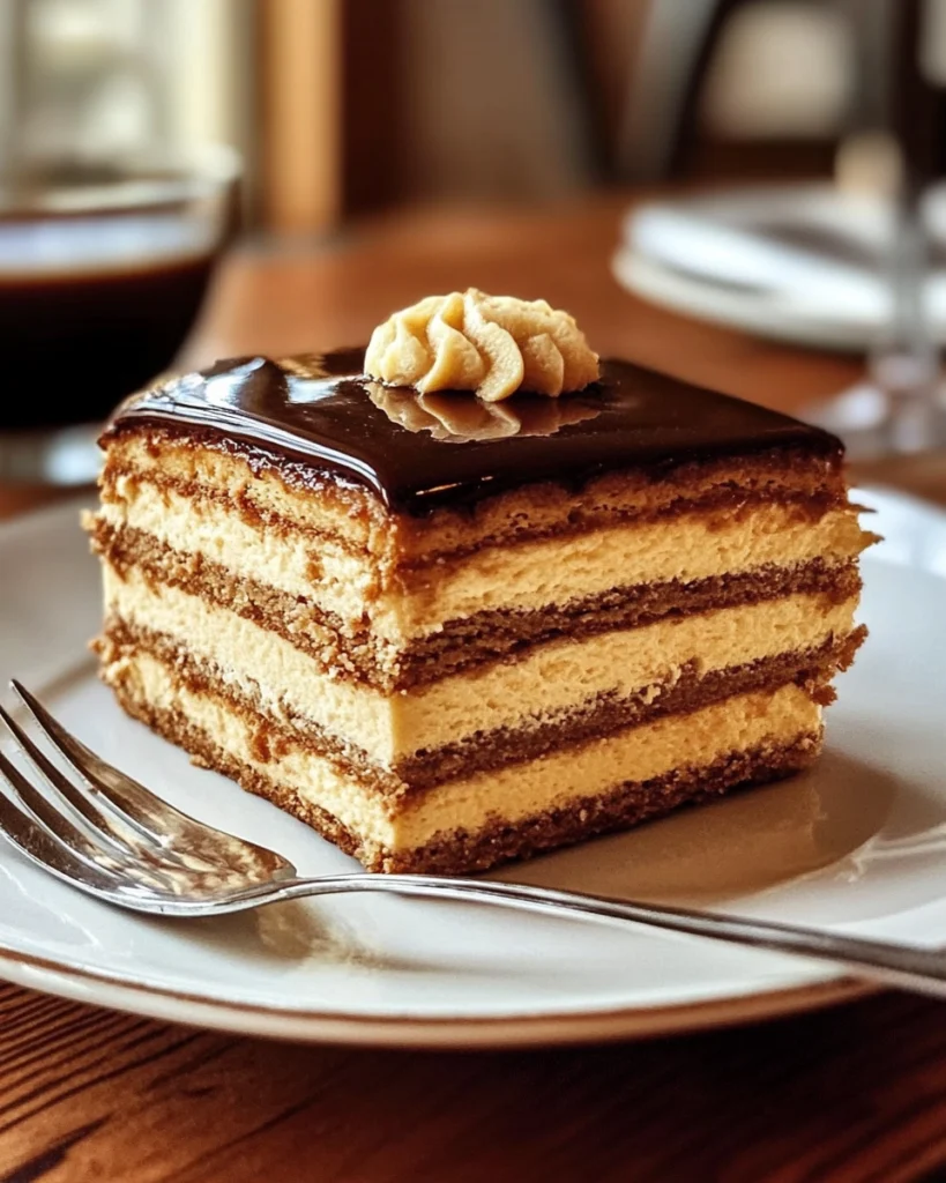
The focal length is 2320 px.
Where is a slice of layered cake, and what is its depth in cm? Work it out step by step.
Pixel: (474, 582)
Opposite edges: (101, 552), (851, 605)
Size in pixels = √((851 - 101)² + (605 - 552)²) = 752 px
Real size ≈ 9.5 cm
Depth = focal length × real size / size in pixels = 2320 × 9.5 / 752 = 29.3 cm
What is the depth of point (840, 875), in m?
0.272
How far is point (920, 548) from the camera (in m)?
0.356
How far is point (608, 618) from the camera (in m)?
0.291
